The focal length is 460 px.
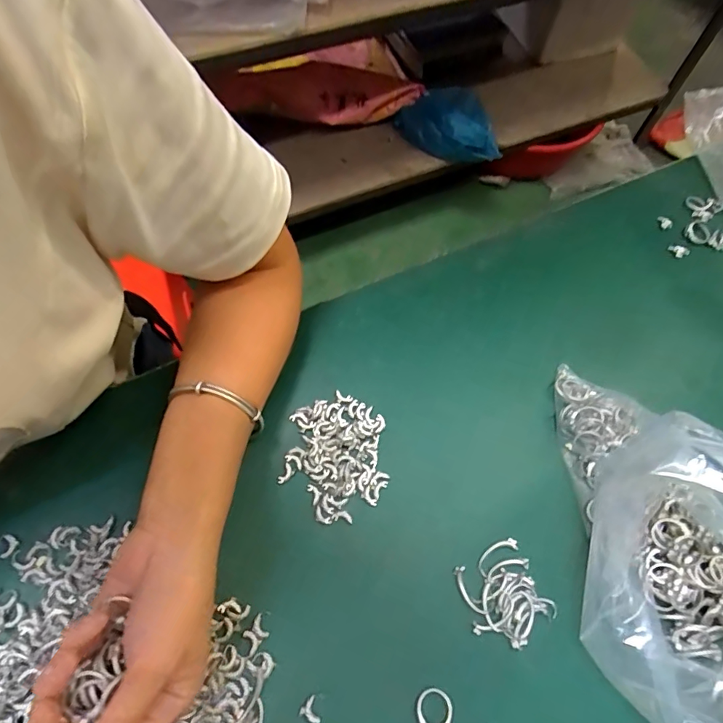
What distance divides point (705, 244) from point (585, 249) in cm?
11.0

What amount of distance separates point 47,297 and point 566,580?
1.130ft

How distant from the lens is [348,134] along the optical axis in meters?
1.02

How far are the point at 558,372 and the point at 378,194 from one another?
862 mm

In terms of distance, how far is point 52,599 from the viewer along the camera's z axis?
0.930 ft

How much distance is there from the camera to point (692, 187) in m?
0.42

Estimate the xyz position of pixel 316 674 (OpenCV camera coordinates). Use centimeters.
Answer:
(-2.7, 19.0, 27.8)

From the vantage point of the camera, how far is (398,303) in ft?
1.26

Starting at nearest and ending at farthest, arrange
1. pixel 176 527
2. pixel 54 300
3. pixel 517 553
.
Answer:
pixel 54 300
pixel 176 527
pixel 517 553

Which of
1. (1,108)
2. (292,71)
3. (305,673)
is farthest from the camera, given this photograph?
(292,71)

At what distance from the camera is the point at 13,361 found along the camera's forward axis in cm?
20.9

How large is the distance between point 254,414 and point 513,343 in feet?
0.71

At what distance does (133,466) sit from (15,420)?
0.10 meters

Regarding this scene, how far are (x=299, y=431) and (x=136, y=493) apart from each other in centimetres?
11.7

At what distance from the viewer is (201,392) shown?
0.918 feet

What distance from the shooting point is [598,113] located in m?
1.01

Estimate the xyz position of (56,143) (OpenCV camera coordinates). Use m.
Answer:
(-0.112, -0.080, 0.167)

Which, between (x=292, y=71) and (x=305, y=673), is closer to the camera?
(x=305, y=673)

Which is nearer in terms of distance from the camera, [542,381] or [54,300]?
[54,300]

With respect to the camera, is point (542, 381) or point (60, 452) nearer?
point (60, 452)

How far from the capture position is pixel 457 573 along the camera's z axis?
302mm

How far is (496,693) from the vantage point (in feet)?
0.91

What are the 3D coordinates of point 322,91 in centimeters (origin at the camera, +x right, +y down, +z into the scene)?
(-8.8, -61.2, 103.4)
